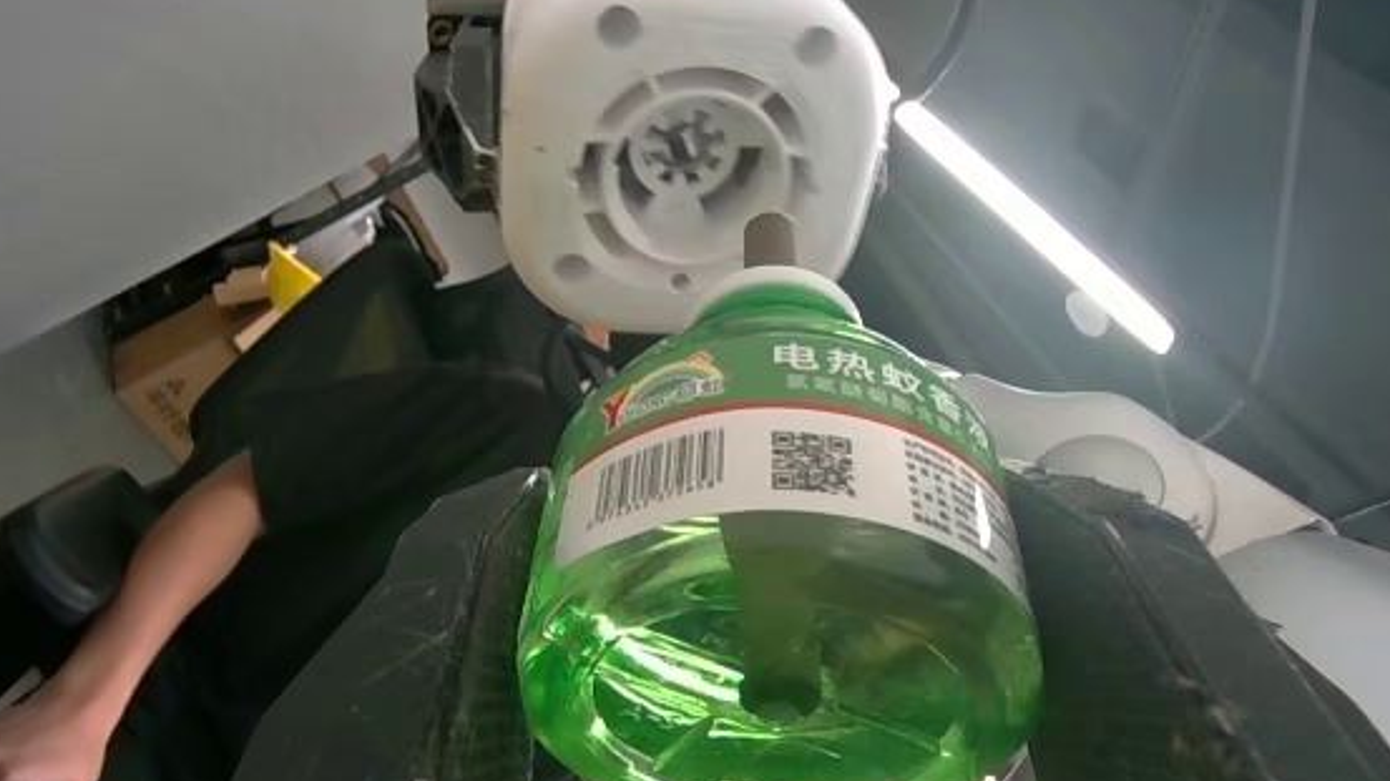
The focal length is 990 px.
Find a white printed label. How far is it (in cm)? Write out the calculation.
Position in the image: (770, 458)
Edge pixels: (571, 480), (1005, 508)
Span in pixels = √((1005 - 571)² + (508 - 480)²) = 435 px
Physical span ≈ 3.6 cm
Depth = focal length × physical span / span in pixels = 990 × 3.6 / 435 = 8.2 cm
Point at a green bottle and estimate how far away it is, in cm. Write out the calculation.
Position in the image: (775, 621)
Edge pixels: (528, 599), (1004, 507)
Span in pixels = √((1004 - 528)² + (599 - 507)²) = 485 px
Physical span ≈ 3.9 cm
Depth = focal length × physical span / span in pixels = 990 × 3.9 / 485 = 8.0 cm
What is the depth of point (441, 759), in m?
0.06
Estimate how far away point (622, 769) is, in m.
0.09
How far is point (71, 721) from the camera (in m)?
0.68
